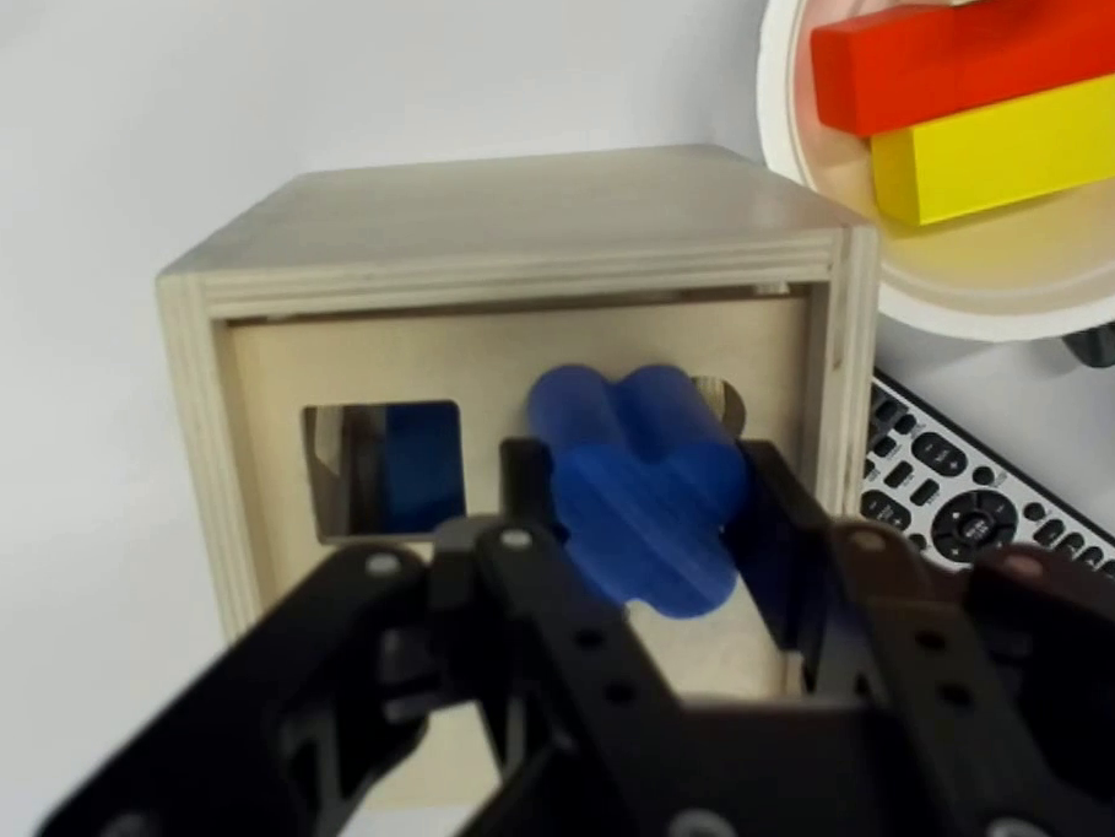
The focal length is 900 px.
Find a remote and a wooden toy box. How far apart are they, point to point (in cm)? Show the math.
Remote: pixel (946, 491), depth ≈ 31.9 cm
Wooden toy box: pixel (406, 282), depth ≈ 17.0 cm
Offset in the image plane ≈ 18.9 cm
Depth offset = 31.9 - 17.0 = 14.9 cm
Straight-line distance = √(offset in the image plane² + depth offset²) = √(18.9² + 14.9²) = 24.1 cm
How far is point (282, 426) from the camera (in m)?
0.19
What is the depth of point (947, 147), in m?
0.26
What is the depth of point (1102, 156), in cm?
26.0
